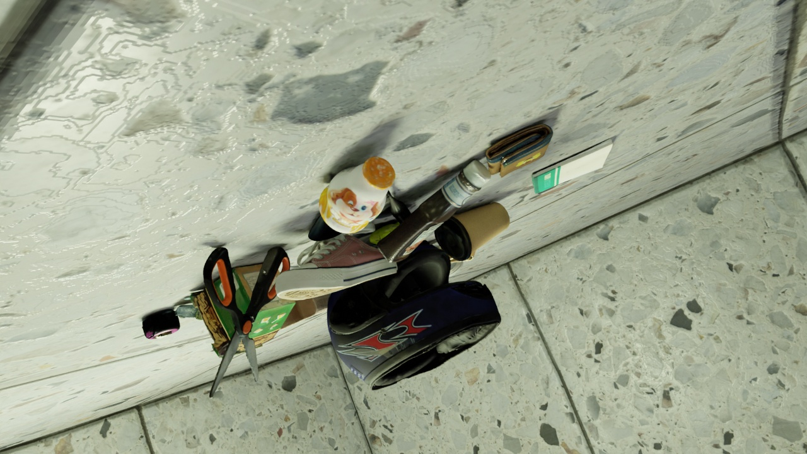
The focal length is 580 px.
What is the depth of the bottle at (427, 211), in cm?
83.8
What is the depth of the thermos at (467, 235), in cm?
113.0
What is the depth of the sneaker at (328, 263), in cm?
86.7
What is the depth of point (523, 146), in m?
0.778
